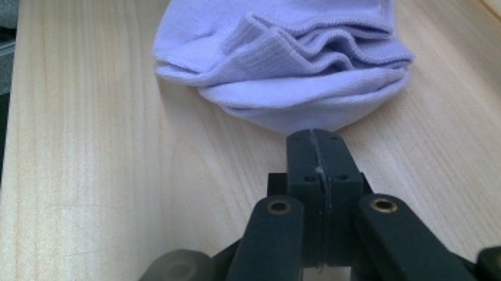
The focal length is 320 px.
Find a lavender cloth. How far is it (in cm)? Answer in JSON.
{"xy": [276, 39], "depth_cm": 8.9}
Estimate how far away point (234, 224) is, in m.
0.11
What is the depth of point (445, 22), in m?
0.14
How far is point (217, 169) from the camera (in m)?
0.12
